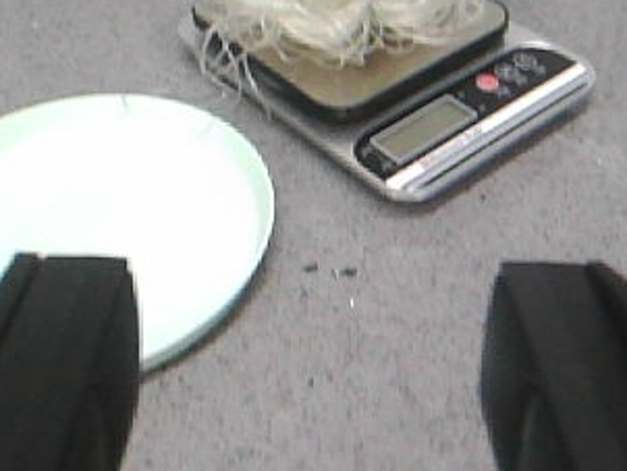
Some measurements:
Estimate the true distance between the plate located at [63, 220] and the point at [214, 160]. about 0.078 metres
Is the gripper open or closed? The gripper is open.
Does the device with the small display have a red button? Yes, there is a red button on its control panel.
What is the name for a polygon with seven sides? A heptagon
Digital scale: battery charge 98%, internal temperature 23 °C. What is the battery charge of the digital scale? 98%
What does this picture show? Between two dark gripper fingers, a pale green round plate and a digital scale holding a tangle of whitish strands sit on a speckled grey surface.
